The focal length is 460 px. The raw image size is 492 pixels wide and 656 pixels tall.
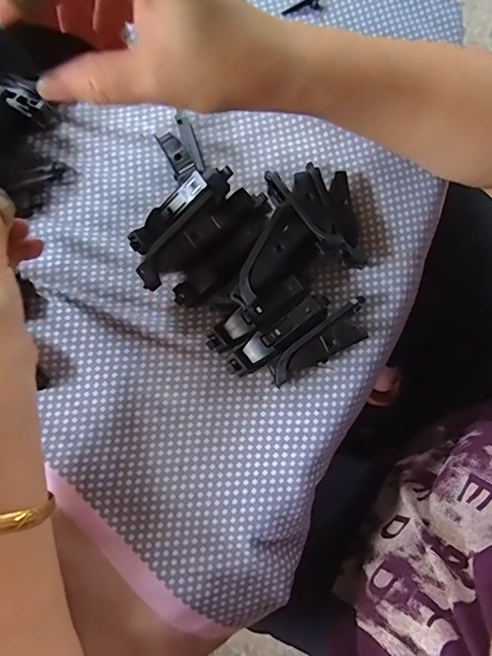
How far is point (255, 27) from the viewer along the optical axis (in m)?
0.201

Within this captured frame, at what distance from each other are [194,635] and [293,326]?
7.45 inches

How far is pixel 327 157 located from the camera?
1.002 feet

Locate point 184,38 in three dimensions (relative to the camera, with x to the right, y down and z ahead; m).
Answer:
(-0.025, -0.118, 0.191)

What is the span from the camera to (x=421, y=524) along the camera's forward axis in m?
0.288

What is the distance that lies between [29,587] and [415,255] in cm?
28.2

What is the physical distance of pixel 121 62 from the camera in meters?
0.197

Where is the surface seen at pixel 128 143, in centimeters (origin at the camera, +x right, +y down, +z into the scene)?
(-7.7, -12.3, 31.4)

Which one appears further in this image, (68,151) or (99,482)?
(68,151)

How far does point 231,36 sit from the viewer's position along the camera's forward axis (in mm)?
195

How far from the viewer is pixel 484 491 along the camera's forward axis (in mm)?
277

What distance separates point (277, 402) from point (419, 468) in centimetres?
16.7

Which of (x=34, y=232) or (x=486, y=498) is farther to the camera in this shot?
(x=34, y=232)

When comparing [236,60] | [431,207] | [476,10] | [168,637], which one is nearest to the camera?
[236,60]

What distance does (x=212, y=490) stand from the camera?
26.8cm

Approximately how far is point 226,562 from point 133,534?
0.183 ft

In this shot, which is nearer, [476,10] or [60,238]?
[60,238]

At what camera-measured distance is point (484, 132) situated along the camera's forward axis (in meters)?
0.252

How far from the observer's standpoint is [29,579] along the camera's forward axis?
0.221 meters

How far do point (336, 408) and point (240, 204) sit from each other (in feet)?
0.452

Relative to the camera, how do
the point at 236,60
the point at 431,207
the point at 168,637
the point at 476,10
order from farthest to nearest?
the point at 476,10 > the point at 431,207 > the point at 168,637 > the point at 236,60

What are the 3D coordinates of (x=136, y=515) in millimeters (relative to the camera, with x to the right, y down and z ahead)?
(-62, 108, 265)

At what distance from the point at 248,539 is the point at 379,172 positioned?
9.73 inches
